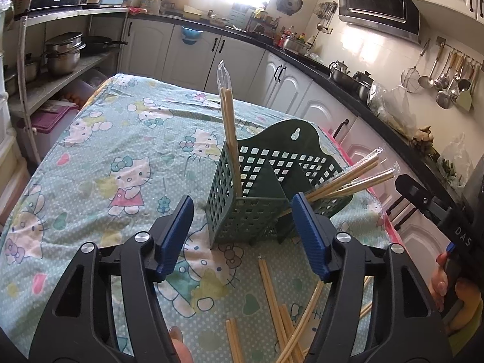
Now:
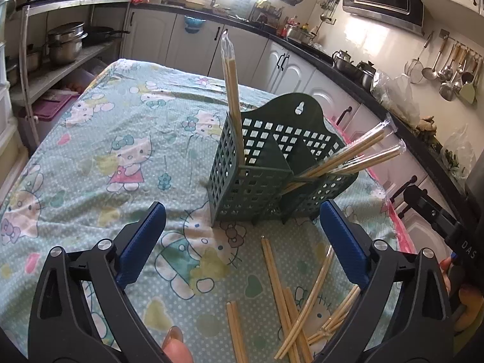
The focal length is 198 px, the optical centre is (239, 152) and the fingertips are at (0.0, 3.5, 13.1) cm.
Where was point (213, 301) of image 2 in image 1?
[213, 318]
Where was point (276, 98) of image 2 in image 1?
[272, 125]
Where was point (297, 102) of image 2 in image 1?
[293, 128]
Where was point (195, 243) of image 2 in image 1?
[195, 265]
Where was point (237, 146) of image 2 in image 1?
[234, 174]
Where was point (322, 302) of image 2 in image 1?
[317, 316]
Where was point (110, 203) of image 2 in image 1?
[112, 227]
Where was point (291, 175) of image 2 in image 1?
[286, 202]
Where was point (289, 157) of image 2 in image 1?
[285, 180]
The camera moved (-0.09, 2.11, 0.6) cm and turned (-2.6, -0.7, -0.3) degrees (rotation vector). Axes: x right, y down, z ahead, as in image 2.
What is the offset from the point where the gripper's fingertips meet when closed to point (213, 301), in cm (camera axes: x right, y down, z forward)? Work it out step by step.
Same point in image 1: (213, 318)
Lens distortion: too large to triangulate
Estimated depth ≈ 16.2 cm
Right of the camera ≈ -2.8 cm
Down from the camera ≈ 15.5 cm
Offset = (right, down, depth) - fingertips = (-2.8, 15.5, 16.2) - (0.0, 3.5, 13.1) = (-2.8, 12.0, 3.1) cm
Would the fingertips close on that exact spot? no
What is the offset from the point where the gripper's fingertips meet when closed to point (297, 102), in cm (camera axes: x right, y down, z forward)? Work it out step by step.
Same point in image 1: (293, 128)
Lens distortion: too large to triangulate
Estimated depth ≈ 22.7 cm
Right of the camera ≈ 7.0 cm
Down from the camera ≈ -6.1 cm
Offset = (right, down, depth) - fingertips = (7.0, -6.1, 22.7) - (0.0, 3.5, 13.1) = (7.0, -9.6, 9.6) cm
Would the fingertips close on that exact spot? no
